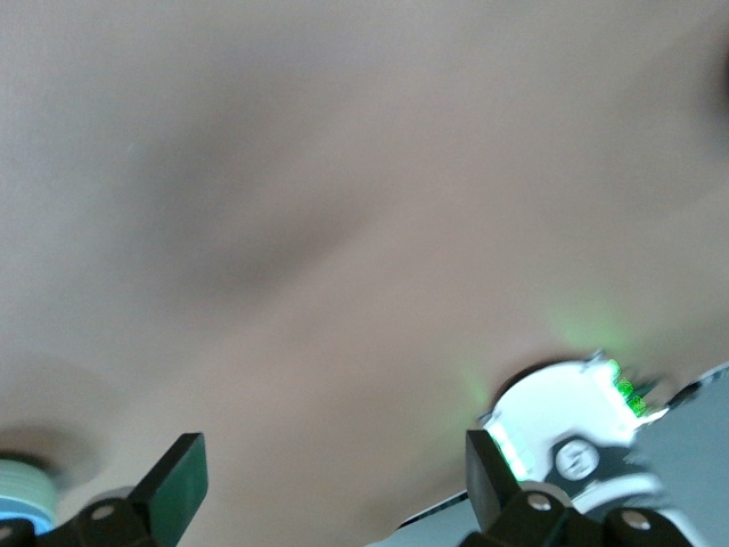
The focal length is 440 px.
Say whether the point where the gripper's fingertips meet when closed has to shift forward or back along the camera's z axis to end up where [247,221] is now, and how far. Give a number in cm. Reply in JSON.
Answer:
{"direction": "forward", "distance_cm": 19.0}

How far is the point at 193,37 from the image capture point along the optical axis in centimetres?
26.6

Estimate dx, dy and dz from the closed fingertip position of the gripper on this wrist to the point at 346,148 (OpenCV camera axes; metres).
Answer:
(-0.005, -0.154, 0.166)

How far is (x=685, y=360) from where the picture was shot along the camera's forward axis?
62.7 cm

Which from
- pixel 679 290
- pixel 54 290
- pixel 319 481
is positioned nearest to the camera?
pixel 54 290

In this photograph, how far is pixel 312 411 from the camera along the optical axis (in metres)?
0.53

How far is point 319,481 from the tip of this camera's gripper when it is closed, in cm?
54.2

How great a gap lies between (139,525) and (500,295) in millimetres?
414

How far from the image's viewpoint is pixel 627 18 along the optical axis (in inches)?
12.05

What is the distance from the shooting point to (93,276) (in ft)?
1.18

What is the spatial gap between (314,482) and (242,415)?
0.681ft

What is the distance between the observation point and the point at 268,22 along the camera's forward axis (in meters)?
0.27

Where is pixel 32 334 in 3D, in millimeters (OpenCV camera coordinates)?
(-296, 52, 386)

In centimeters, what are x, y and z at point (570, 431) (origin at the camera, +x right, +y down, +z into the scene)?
(23.1, 17.8, 50.0)

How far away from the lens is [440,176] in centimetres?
35.9

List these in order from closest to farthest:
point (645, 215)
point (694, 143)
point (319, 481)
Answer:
point (694, 143)
point (645, 215)
point (319, 481)

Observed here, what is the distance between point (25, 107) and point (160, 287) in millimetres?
160

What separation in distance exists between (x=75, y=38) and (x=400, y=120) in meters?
0.21

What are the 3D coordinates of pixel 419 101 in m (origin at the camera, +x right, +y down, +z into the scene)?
(0.038, -0.125, 0.316)

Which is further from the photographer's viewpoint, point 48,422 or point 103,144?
point 48,422

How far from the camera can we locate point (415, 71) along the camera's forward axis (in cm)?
30.2

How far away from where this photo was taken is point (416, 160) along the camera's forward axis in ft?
1.13

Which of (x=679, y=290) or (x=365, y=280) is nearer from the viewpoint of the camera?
(x=365, y=280)

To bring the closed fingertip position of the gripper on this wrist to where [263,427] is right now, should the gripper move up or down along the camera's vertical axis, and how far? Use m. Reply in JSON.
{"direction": "down", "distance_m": 0.125}

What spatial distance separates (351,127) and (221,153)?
0.10m

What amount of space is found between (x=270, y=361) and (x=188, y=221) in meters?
0.18

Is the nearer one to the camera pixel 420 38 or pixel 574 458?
pixel 420 38
